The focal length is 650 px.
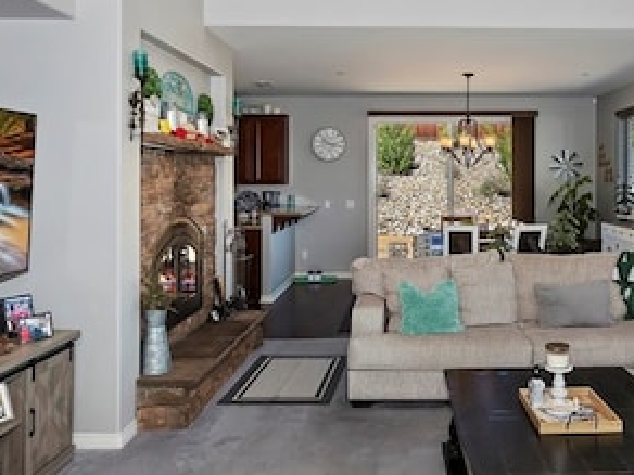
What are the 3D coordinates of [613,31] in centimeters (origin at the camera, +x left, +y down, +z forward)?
(-239, -166, 484)

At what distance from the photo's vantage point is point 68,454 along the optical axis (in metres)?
3.77

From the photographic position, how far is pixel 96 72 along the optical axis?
375 cm

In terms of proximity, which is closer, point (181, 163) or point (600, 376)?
point (600, 376)

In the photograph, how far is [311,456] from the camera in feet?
12.0

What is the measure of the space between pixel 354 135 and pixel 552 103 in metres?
2.90

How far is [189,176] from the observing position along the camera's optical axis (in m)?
5.30

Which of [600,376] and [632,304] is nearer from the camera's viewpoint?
[600,376]

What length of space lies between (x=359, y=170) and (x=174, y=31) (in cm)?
503

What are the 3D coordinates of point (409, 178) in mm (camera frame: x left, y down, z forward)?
(-1375, -871, 9424)

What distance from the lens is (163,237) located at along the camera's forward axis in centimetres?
474

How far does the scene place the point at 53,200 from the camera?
3855 mm

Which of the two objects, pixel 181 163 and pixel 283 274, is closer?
pixel 181 163

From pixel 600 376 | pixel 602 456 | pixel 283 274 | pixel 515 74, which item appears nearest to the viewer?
pixel 602 456

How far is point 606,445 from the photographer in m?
2.53

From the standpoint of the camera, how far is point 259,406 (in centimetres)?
445

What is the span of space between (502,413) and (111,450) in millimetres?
2176

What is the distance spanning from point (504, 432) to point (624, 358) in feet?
5.81

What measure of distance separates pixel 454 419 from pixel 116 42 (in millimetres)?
2675

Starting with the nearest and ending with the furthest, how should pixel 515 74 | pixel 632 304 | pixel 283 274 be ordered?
pixel 632 304, pixel 515 74, pixel 283 274

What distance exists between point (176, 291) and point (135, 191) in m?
1.31

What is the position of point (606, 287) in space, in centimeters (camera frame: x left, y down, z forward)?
(-207, 36, 444)

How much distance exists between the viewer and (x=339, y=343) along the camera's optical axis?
596cm
